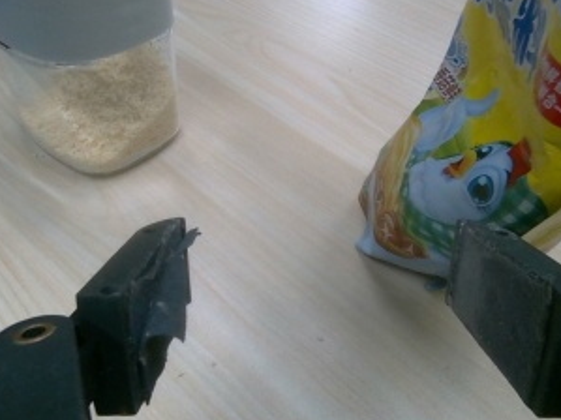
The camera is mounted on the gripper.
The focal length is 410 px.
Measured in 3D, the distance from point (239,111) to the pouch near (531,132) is 7.4 inches.
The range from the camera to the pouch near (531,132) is 4.4 inches.
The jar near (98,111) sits 7.7 inches from the camera.
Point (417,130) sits 7.0 inches from the camera.
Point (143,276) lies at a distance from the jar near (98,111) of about 5.9 inches.
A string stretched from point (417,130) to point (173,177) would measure 5.0 inches.
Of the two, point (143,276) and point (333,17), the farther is point (333,17).
